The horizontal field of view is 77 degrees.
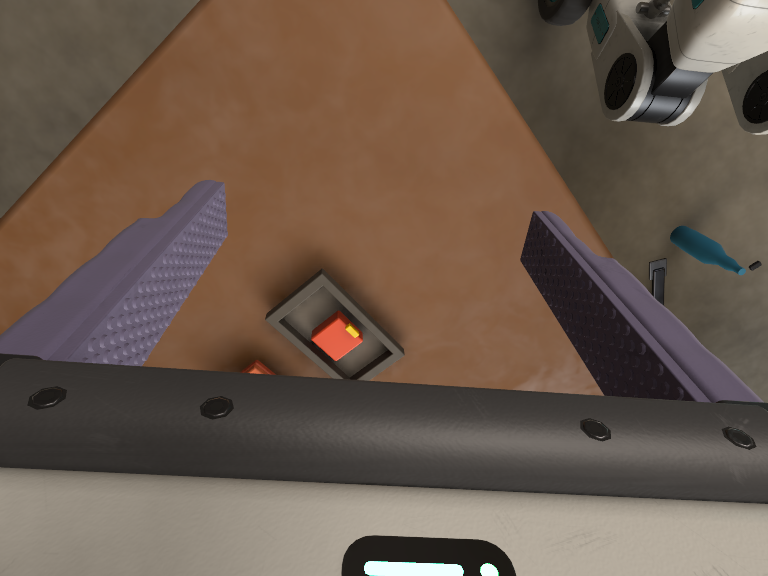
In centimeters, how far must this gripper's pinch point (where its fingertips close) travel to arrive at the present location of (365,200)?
21.6

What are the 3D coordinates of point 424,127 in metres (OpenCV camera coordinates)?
(0.033, -0.131, 0.391)

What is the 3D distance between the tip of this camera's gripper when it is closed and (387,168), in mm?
211

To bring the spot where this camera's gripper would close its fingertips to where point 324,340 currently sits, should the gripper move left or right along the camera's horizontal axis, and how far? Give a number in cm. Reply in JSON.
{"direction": "left", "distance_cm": 5.4}

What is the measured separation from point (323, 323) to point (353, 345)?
36mm

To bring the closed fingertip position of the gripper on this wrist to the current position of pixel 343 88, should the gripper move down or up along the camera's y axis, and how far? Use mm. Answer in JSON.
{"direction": "up", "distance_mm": 127}

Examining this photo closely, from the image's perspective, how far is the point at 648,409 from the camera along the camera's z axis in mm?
81

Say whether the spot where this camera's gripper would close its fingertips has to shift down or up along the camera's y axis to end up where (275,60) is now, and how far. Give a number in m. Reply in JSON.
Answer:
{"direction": "up", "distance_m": 0.143}

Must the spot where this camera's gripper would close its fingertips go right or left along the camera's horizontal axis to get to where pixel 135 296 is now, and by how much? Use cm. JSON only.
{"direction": "left", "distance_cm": 6.1}

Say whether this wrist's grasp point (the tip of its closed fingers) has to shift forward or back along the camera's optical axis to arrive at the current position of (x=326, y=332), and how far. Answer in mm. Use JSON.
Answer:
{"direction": "forward", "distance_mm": 244}

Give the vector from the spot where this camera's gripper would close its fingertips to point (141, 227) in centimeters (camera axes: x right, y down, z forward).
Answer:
(-7.3, 0.9, -5.8)

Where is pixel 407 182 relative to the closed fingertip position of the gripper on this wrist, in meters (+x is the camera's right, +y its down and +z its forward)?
(0.022, -0.062, 0.205)

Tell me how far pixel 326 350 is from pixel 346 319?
0.117ft

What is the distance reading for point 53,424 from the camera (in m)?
0.066

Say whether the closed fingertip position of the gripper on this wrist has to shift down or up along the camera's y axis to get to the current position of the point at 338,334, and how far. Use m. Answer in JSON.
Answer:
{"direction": "down", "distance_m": 0.072}

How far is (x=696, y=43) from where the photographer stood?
24.41 inches

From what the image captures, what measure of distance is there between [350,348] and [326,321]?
0.035m

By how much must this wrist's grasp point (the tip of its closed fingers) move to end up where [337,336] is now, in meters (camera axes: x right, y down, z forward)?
(-0.042, 0.074, 0.246)

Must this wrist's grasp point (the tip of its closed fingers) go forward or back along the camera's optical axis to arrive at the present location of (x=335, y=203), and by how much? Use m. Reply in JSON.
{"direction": "forward", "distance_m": 0.209}

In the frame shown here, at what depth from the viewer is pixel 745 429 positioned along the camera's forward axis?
79 millimetres
